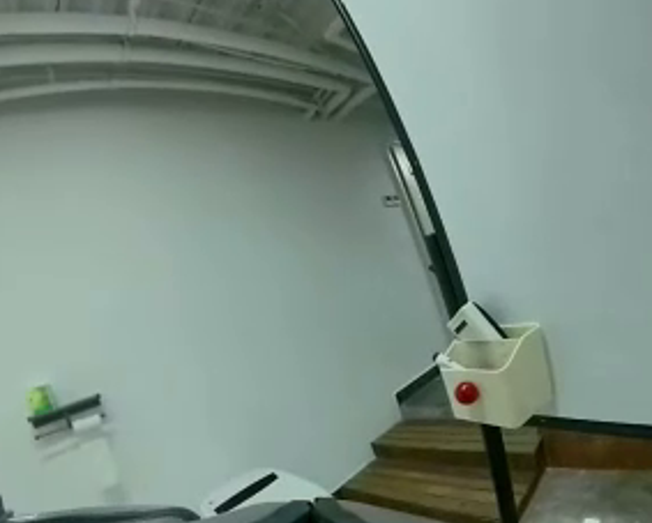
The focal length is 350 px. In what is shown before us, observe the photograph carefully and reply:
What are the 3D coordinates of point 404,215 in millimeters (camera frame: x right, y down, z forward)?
(668, -402, 2985)

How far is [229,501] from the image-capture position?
3.590 feet

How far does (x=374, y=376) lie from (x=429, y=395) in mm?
469

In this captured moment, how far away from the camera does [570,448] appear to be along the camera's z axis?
1.28 meters

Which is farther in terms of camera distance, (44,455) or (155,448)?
(155,448)

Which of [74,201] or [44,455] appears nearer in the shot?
[44,455]

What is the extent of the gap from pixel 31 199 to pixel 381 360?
2.13 meters

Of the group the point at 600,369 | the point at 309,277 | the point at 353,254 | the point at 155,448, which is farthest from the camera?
the point at 353,254

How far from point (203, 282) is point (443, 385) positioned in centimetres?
179.5

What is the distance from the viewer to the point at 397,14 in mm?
510

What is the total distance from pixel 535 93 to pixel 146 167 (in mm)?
1741

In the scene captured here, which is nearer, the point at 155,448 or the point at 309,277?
the point at 155,448

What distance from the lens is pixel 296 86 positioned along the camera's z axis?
7.823ft

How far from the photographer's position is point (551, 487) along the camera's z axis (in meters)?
1.21

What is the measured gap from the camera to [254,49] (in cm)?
178.1

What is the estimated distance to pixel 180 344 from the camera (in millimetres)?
1446

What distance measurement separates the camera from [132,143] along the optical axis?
1.65 metres

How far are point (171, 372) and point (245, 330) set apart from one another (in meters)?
0.43

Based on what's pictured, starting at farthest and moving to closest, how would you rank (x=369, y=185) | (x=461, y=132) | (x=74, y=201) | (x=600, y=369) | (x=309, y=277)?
(x=369, y=185) > (x=309, y=277) > (x=74, y=201) > (x=461, y=132) > (x=600, y=369)

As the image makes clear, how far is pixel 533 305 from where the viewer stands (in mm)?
429

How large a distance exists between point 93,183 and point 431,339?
8.161 ft

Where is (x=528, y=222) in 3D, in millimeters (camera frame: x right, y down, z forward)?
(257, -56, 416)

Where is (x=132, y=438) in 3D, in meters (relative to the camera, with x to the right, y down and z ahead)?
(-0.787, 0.692, 1.164)
